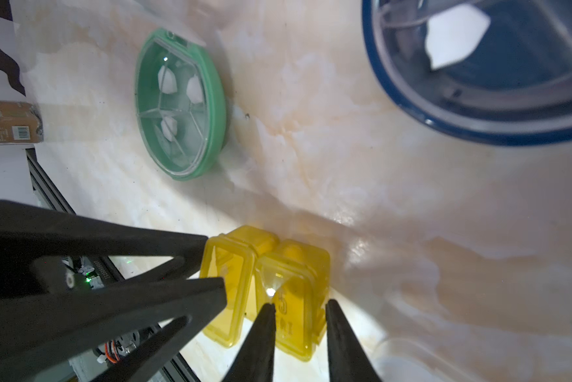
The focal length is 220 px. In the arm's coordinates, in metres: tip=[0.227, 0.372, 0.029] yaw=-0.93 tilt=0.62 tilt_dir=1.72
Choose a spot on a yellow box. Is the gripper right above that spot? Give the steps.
Yellow box: at (291, 273)
Where the gripper would land: (302, 317)
Gap right in the image: about -0.004 m
Gap up in the image: about 0.019 m
Image right, in the arm's axes = (cos(yaw), sin(yaw)) = (cos(-0.93), sin(-0.93)) = (0.598, -0.802)
Image up, in the arm's axes = (-sin(yaw), cos(yaw)) = (0.802, 0.598)
Move = gap right * image right + gap up * image up = -0.004 * (0.598, -0.802) + 0.019 * (0.802, 0.598) = (0.013, 0.015) m
New position = tip + move = (0.227, 0.372) + (0.013, 0.015) = (0.240, 0.387) m
Length of the move = sqrt(0.013^2 + 0.015^2) = 0.01985 m
Lined up (within 0.02 m)? 0.01985 < 0.02, so yes
